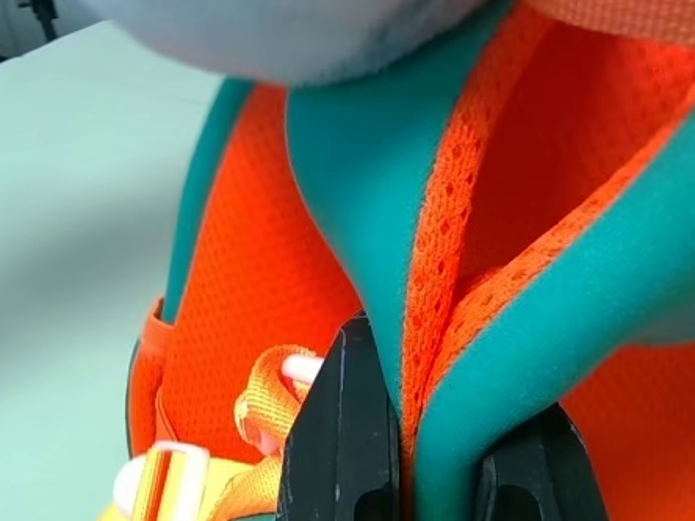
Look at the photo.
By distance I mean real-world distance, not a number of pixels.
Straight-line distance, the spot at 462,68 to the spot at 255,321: 4 in.
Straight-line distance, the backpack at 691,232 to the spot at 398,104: 2 in.
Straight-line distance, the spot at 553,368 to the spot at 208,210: 4 in.
